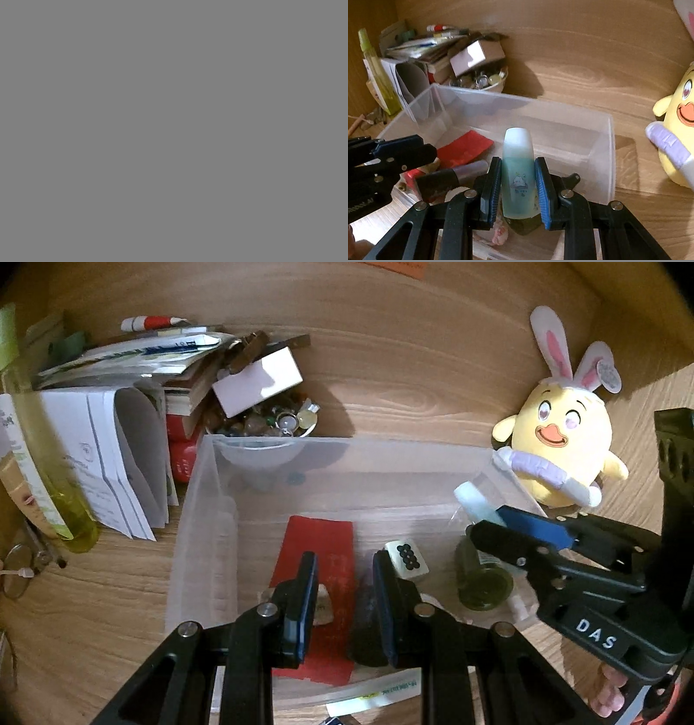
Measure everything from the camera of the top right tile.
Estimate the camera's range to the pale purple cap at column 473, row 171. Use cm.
17.5 centimeters.
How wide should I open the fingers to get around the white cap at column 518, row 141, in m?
0.022 meters.
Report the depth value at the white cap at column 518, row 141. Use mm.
128 millimeters.
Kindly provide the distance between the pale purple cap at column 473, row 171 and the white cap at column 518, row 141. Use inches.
3.1 inches.
